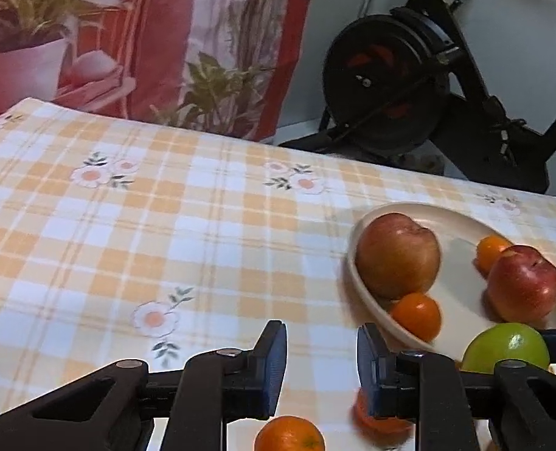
* **range to the surface at <463, 168>:** 53.1 in
* **the surface at <121, 85> camera range:** 26.7 in
* **distance camera to the surface at <19, 17>:** 17.9 in
* **closer one (the surface at <328, 304>, the surface at <524, 39>):** the surface at <328, 304>
* **estimated depth of the surface at <506, 79>:** 53.8 in
